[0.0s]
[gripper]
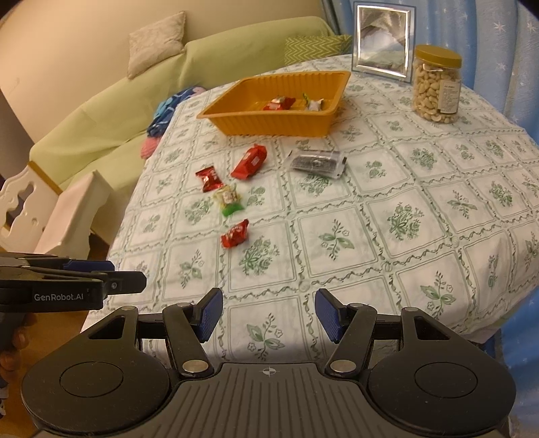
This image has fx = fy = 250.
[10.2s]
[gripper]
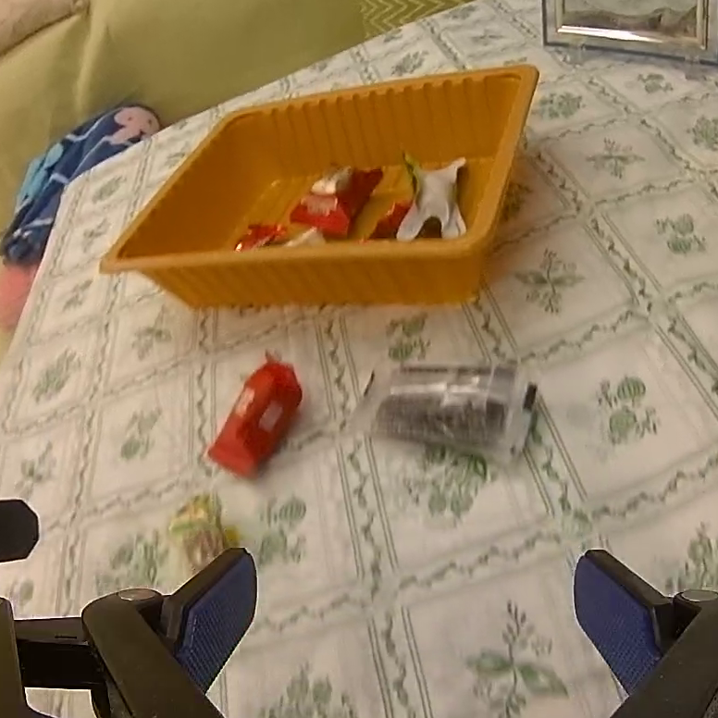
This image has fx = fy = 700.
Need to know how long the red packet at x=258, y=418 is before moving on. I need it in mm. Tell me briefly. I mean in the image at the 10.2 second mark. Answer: The overall length of the red packet at x=258, y=418 works out to 66 millimeters.
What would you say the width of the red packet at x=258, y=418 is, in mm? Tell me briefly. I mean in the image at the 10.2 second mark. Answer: In reality, the red packet at x=258, y=418 is 33 millimeters wide.
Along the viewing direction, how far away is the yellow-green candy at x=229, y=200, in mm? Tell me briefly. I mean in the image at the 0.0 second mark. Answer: The depth of the yellow-green candy at x=229, y=200 is 334 millimeters.
